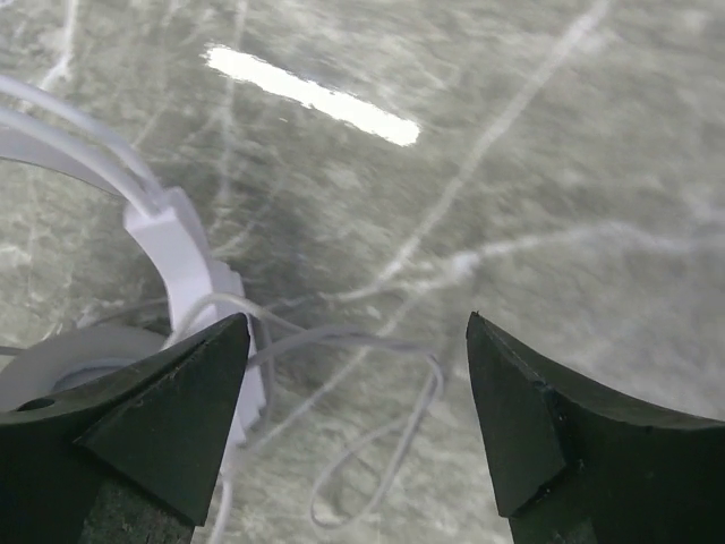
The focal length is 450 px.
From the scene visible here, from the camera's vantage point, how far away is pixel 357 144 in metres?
0.23

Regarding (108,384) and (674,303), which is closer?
(108,384)

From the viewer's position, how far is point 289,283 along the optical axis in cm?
26.0

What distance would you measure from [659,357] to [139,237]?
246mm

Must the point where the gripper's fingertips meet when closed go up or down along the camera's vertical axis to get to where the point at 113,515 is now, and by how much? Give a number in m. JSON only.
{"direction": "down", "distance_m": 0.024}

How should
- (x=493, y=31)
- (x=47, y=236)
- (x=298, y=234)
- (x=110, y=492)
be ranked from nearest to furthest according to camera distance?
(x=110, y=492)
(x=493, y=31)
(x=298, y=234)
(x=47, y=236)

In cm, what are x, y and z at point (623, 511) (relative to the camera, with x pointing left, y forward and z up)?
(-3.5, 6.0, -3.3)

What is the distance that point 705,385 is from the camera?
0.22 meters

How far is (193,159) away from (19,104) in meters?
0.13

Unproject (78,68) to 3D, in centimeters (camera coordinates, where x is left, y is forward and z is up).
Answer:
(17.6, 26.5, 12.1)

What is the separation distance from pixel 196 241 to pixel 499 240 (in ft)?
0.47

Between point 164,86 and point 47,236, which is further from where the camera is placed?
point 47,236

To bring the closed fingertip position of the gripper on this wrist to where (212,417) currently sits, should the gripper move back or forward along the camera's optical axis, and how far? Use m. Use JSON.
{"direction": "back", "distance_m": 0.032}

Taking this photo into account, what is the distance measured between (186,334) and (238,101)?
5.19 inches

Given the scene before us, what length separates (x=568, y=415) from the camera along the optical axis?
74mm

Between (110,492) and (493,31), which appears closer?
(110,492)

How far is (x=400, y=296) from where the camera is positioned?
24.5 cm

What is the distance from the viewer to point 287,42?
23.1 cm

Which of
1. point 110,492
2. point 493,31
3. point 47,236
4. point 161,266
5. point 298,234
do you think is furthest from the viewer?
point 47,236

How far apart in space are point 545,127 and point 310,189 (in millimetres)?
123

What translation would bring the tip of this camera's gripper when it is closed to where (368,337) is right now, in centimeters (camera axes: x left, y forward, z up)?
(-0.4, 10.6, -2.0)

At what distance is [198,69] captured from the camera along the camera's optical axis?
0.25m

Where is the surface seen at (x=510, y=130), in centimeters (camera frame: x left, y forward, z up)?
(-6.7, 21.4, 6.7)

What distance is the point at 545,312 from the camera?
0.23 meters

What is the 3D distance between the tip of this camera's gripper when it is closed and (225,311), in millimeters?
79

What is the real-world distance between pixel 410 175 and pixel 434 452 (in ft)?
0.52

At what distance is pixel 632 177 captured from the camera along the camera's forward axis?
0.674ft
